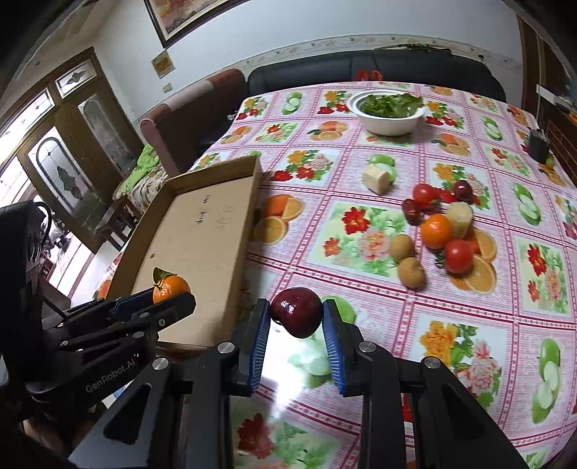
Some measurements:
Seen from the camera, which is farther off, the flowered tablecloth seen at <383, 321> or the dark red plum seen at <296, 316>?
flowered tablecloth

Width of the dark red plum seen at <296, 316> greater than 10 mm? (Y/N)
Y.

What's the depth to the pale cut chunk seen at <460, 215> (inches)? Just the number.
7.0

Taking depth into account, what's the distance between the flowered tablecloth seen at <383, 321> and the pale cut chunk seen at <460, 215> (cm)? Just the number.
13.4

